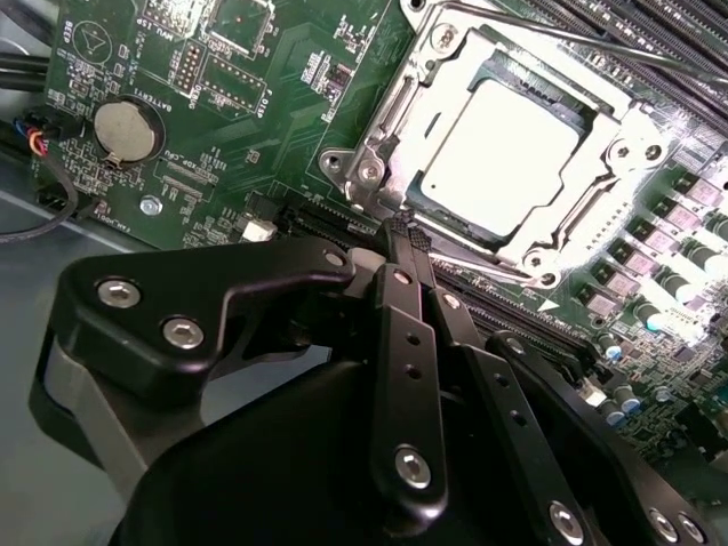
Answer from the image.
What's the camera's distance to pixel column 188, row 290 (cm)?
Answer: 8.2 cm.
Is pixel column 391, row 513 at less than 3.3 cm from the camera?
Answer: No.
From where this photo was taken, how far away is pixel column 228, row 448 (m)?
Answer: 0.065 m.
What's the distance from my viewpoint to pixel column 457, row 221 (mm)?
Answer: 164 mm.
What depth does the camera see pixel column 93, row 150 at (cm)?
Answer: 15.7 cm.
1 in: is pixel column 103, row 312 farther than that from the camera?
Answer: Yes.
